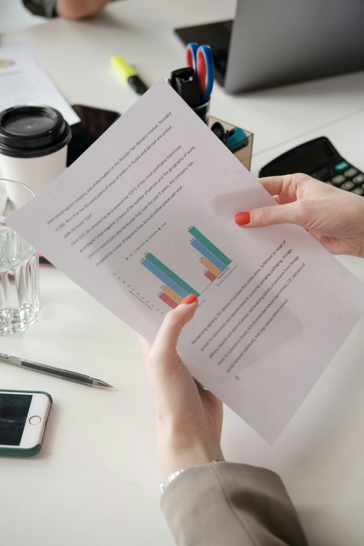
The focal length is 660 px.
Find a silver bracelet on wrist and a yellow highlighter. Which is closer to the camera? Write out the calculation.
Silver bracelet on wrist: pixel (173, 477), depth ≈ 61.7 cm
Yellow highlighter: pixel (128, 74), depth ≈ 114.2 cm
Depths: 61.7 < 114.2
Answer: silver bracelet on wrist
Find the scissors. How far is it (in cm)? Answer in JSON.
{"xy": [201, 67], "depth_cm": 81.6}
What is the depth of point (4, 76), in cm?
111.4
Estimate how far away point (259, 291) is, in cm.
70.2
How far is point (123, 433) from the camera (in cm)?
67.6
